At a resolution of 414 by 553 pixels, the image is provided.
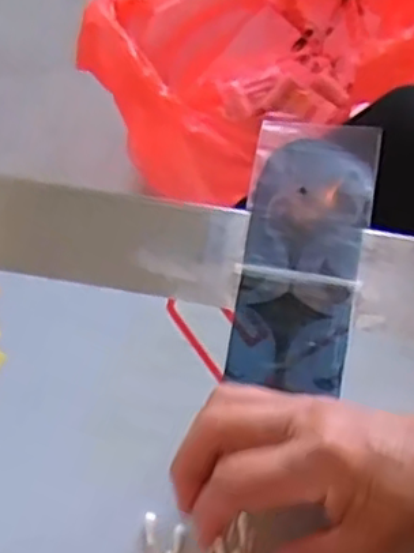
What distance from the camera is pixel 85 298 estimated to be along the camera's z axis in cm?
42.7

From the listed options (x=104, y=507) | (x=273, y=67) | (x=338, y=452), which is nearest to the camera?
(x=338, y=452)

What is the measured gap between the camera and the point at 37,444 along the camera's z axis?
40.2cm

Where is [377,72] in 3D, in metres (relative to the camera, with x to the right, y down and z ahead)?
(0.154, -0.183, 0.727)

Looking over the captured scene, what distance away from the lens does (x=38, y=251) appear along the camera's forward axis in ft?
1.438

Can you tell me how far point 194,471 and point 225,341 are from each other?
0.089 meters

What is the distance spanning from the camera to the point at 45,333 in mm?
421

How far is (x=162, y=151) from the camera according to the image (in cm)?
71.3

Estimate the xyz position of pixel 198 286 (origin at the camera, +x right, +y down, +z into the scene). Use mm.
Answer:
(-5, 6, 429)

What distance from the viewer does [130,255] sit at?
43.7 centimetres

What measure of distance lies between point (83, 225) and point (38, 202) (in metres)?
0.029

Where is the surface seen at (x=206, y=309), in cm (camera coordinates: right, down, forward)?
(0.0, 1.8, 42.4)

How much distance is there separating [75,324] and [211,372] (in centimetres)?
7.6

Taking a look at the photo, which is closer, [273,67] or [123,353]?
[123,353]

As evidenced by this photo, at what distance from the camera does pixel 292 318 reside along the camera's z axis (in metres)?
0.420

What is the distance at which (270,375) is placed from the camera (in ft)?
1.341

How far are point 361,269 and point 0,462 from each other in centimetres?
20.9

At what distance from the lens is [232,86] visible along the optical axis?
0.966 metres

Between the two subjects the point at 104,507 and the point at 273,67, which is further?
the point at 273,67

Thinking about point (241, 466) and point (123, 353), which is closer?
point (241, 466)

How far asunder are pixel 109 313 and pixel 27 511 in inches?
4.18

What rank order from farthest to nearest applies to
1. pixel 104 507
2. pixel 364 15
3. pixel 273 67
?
pixel 273 67 > pixel 364 15 > pixel 104 507

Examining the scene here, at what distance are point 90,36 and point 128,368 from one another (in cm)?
38.9
